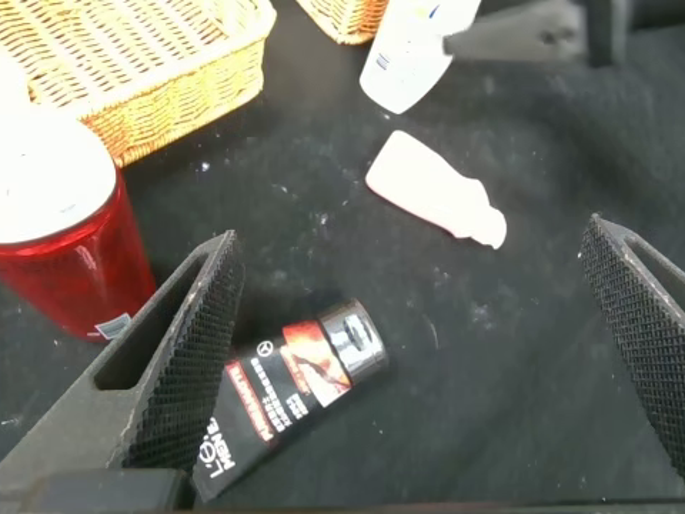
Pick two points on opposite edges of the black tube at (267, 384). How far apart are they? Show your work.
True size: about 5.0 cm
Edges: (243, 352), (296, 422)
Size in pixels = sqrt((296 - 243)^2 + (422 - 352)^2) = 88 px
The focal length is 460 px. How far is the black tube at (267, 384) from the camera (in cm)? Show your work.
Depth = focal length * true size / size in pixels = 460 * 5.0 / 88 = 26.1 cm
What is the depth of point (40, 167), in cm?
14.9
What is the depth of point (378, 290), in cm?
33.2
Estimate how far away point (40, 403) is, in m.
0.247
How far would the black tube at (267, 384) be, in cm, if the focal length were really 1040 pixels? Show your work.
Depth = focal length * true size / size in pixels = 1040 * 5.0 / 88 = 59.1 cm
